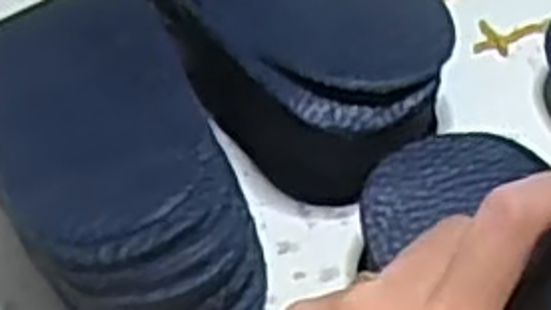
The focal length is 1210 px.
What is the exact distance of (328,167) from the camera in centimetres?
49.4

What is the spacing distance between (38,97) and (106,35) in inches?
1.36

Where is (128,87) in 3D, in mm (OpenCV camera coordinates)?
(-52, -24, 441)

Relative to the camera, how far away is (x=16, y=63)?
1.529 ft

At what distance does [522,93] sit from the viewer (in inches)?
19.43

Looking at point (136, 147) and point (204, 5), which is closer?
point (136, 147)

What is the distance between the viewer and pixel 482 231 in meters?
0.303

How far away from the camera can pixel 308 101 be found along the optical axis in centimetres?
43.7

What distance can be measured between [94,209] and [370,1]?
0.440 feet

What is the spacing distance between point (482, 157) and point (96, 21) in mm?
155

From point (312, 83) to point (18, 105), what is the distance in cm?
10.6

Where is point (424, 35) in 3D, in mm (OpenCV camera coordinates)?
(55, -44, 448)

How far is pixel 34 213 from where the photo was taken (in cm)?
41.0

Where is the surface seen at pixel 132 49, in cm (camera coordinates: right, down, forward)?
(-5.2, -3.9, 45.3)

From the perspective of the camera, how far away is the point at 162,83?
43.8 centimetres

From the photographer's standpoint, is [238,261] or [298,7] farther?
[298,7]

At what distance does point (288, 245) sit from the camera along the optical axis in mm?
460

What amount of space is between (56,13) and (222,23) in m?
0.066

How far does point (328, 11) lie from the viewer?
46.1cm

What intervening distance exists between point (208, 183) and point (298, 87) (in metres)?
0.054
